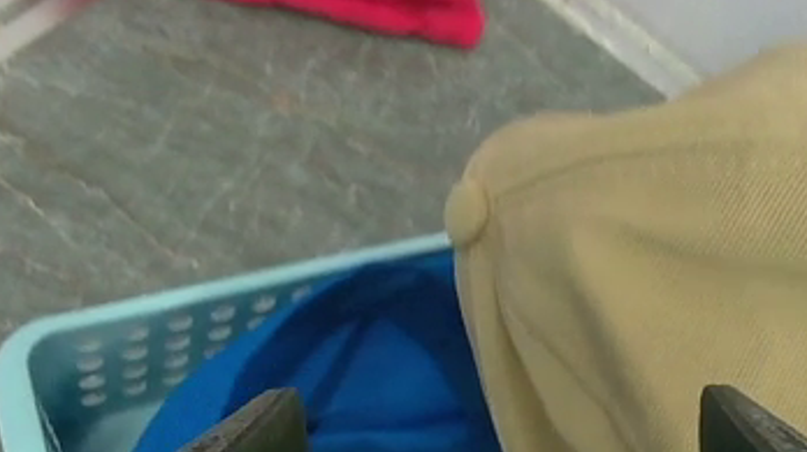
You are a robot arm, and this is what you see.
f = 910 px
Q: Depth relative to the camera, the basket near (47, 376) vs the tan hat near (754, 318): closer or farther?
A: farther
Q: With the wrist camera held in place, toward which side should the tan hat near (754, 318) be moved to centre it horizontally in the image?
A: left
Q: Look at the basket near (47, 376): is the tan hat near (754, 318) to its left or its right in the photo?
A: right
